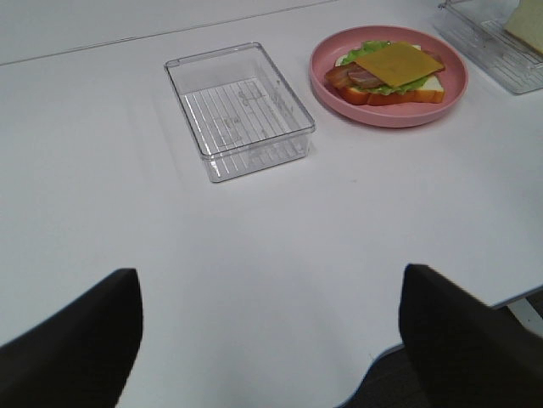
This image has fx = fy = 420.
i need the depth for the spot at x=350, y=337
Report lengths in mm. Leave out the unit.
357
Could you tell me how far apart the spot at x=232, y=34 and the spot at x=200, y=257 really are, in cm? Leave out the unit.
41.7
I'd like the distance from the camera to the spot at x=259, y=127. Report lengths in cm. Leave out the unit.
53.4
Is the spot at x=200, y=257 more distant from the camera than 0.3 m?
Yes
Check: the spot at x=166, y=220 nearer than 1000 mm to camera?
Yes
